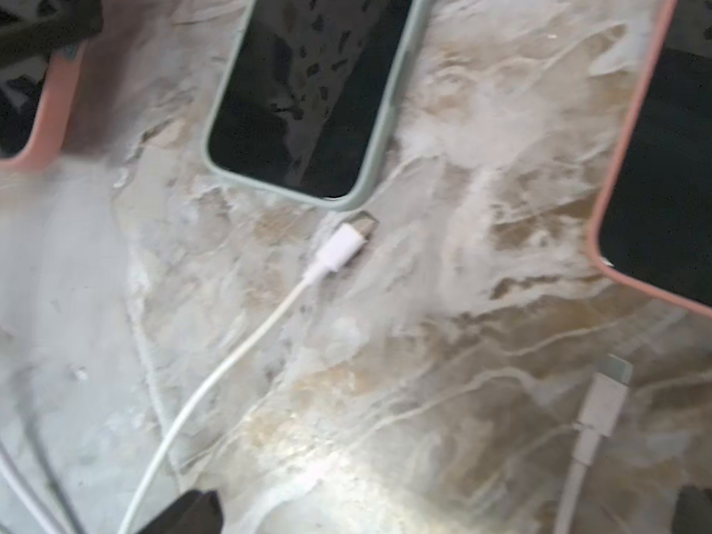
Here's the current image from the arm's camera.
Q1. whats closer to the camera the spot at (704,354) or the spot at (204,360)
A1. The spot at (704,354) is in front.

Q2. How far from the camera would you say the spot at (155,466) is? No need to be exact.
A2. That's 20 centimetres.

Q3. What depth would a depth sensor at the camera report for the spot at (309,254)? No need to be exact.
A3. It's 20 centimetres away.

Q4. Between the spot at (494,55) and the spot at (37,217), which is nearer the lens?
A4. The spot at (494,55) is closest.

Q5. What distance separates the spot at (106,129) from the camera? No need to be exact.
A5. Close to 24 centimetres.

